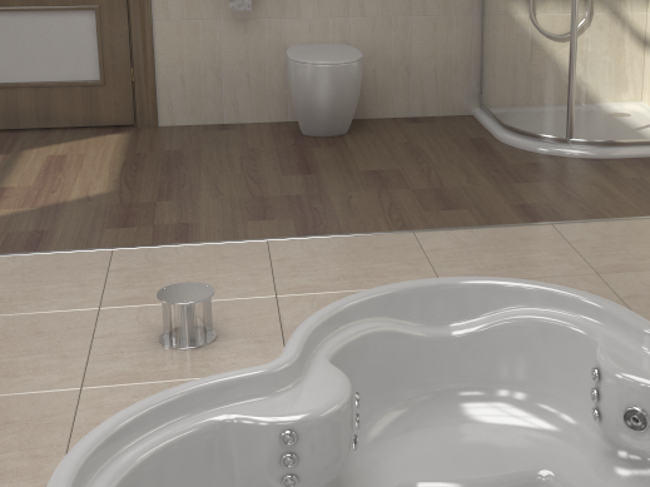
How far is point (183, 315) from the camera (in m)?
2.91
